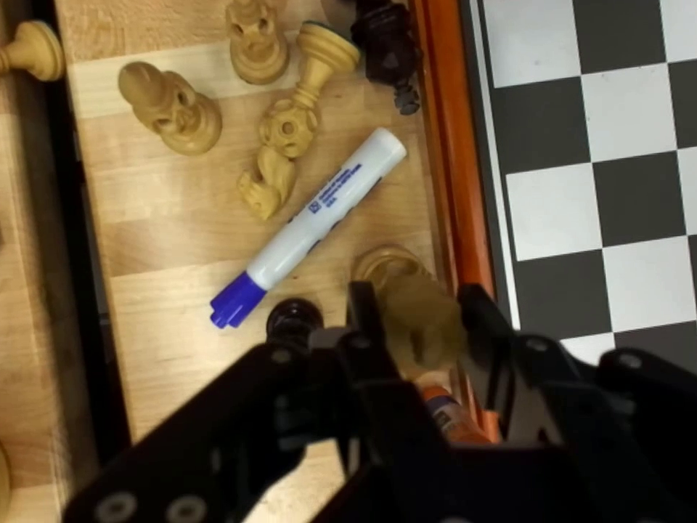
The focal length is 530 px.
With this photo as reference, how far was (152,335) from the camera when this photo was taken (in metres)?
0.259

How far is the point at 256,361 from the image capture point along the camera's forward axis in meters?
0.115

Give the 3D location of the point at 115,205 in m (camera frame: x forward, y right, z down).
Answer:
(0.255, -0.114, -0.027)

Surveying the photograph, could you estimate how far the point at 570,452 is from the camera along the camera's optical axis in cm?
8.7

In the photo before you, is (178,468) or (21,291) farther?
(21,291)

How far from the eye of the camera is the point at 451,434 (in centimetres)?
23.3

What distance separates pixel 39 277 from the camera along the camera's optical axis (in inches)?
10.24

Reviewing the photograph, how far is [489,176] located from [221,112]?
130 millimetres

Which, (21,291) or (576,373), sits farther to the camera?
(21,291)

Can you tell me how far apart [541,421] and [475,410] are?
0.160m

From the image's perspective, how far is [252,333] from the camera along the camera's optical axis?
26.0 centimetres

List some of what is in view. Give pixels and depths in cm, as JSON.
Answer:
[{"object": "white marker", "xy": [324, 211], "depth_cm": 24.1}, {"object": "orange glue stick", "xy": [454, 414], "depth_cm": 24.0}]

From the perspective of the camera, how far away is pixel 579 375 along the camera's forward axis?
115mm

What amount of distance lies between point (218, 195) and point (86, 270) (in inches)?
4.02

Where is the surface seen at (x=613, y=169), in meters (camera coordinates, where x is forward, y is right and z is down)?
(0.247, 0.120, -0.042)

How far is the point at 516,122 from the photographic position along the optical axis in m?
0.243

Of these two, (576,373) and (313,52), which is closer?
(576,373)

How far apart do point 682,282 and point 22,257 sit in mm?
314
